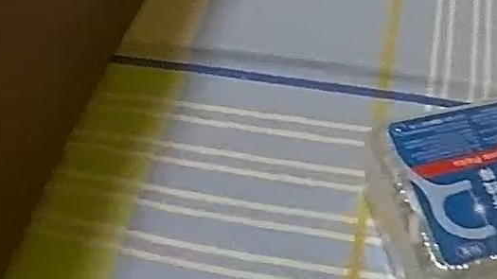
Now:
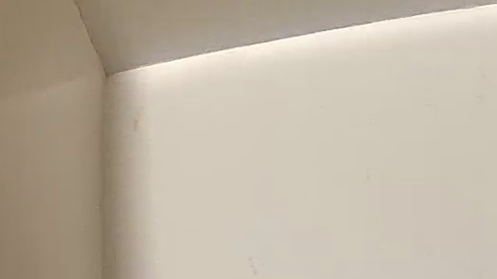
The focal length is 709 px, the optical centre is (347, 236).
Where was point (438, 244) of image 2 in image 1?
out of view
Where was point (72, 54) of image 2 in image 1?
out of view
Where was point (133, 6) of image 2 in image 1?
out of view
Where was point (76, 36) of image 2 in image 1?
out of view
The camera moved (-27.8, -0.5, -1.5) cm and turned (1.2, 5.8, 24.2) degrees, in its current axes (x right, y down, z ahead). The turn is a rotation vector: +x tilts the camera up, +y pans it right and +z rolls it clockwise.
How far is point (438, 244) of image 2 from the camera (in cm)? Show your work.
Match in image 1: out of view, so can't triangulate
Depth by eye ≈ 24.3 cm
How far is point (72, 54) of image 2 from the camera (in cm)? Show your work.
Match in image 1: out of view, so can't triangulate
Depth by eye ≈ 24.2 cm
